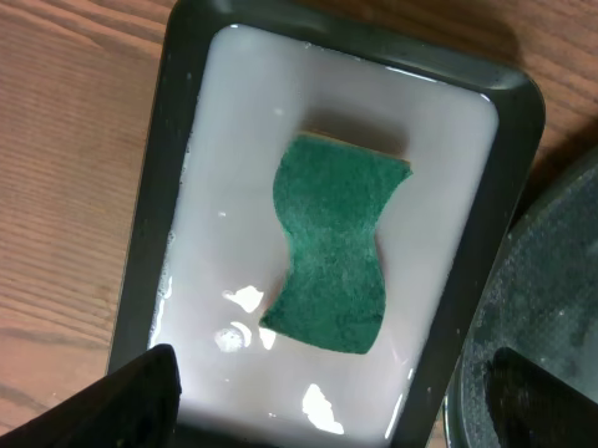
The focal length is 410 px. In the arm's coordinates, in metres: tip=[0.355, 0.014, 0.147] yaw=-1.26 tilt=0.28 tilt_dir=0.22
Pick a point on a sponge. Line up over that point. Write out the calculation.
Sponge: at (336, 179)
Going straight down, the gripper lands at: (324, 246)
Offset right in the image ≈ 0.007 m
Offset up in the image ≈ 0.037 m
Image right, in the arm's axes = (cos(yaw), sin(yaw)) = (cos(-1.26), sin(-1.26)) = (0.306, -0.952)
Image up, in the arm's axes = (-sin(yaw), cos(yaw)) = (0.952, 0.306)
Move = offset right × image right + offset up × image up = 0.007 × (0.306, -0.952) + 0.037 × (0.952, 0.306) = (0.037, 0.005) m
Target = tip + move = (0.355, 0.014) + (0.037, 0.005) = (0.392, 0.019) m
Length of the move = √(0.037² + 0.005²) = 0.037 m
Lined up already (within 0.02 m)? 0.037 ≥ 0.02, so no
